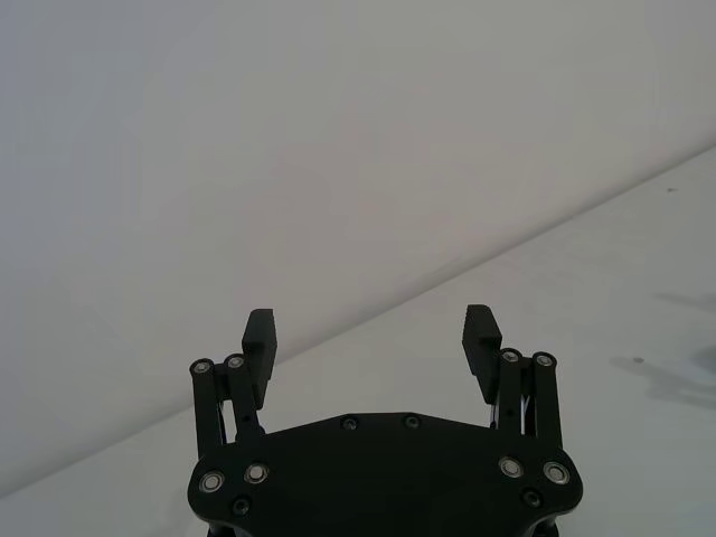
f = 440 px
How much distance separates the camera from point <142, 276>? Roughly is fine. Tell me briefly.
Relative to the camera, point <142, 276> sits at a depth of 0.29 m.
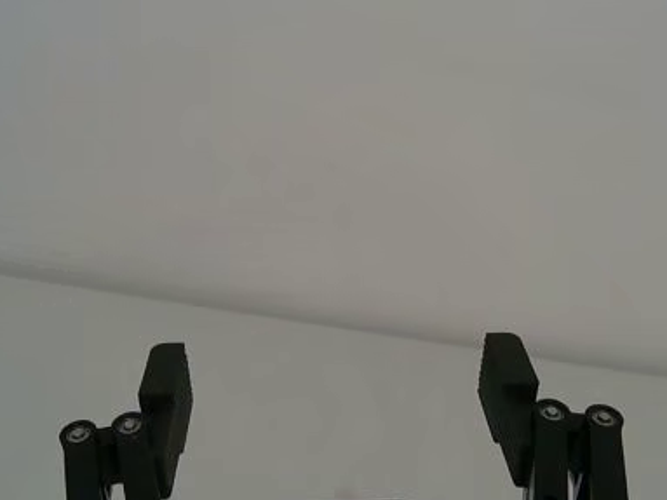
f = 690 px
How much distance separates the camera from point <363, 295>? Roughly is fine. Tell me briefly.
Relative to the camera, point <363, 295> sits at a depth of 0.43 m.
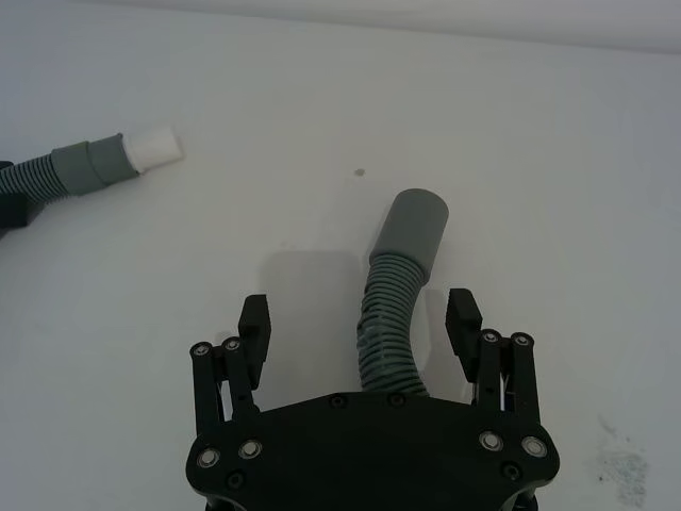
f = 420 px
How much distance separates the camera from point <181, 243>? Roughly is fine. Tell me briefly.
Relative to the camera, point <181, 243> sits at a depth of 0.22 m.
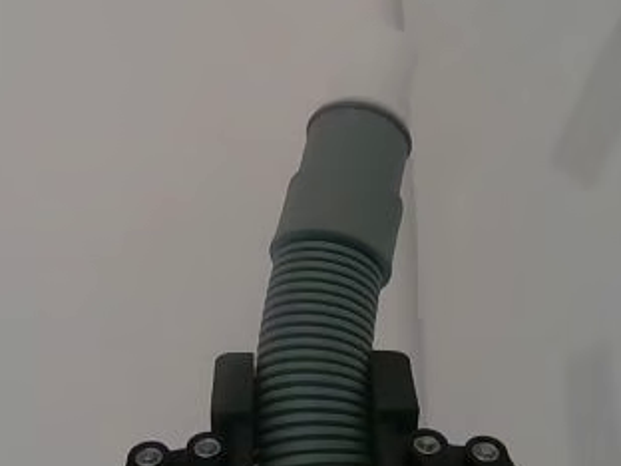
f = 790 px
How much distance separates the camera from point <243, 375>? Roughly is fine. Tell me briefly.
Relative to the camera, point <243, 375> sits at a depth of 0.15 m.
